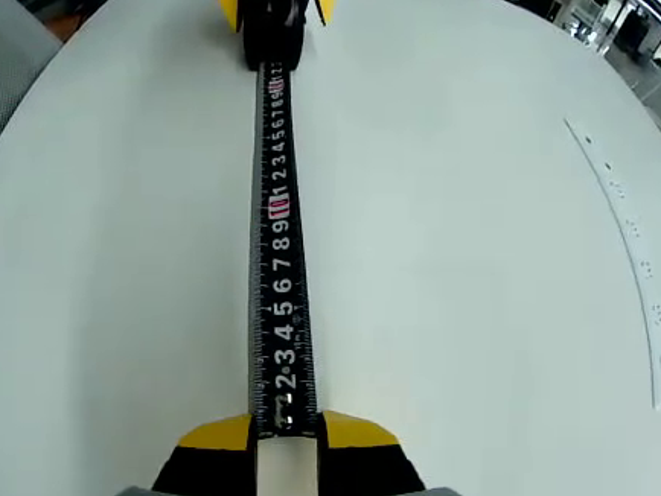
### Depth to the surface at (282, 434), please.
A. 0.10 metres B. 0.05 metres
A

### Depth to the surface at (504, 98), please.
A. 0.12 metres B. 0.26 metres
B

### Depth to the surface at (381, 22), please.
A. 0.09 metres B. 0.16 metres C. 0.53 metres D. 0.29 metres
D

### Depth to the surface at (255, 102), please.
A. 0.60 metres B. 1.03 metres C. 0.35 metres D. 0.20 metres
D

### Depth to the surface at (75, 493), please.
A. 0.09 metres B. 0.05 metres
A

